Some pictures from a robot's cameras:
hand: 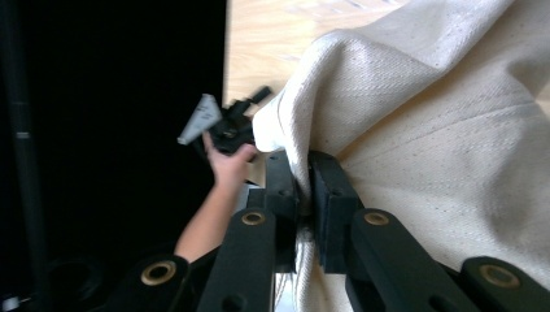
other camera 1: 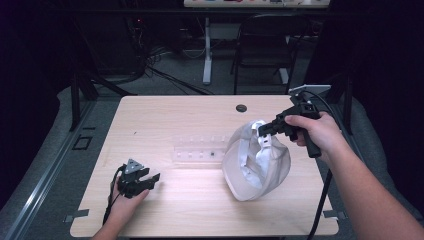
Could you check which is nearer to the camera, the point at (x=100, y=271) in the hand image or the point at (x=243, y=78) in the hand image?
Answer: the point at (x=243, y=78) in the hand image
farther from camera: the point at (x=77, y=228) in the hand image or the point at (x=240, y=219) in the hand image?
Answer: the point at (x=77, y=228) in the hand image
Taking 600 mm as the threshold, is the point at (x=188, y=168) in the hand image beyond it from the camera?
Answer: yes
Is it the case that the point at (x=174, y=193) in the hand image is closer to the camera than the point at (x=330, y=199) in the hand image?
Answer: no
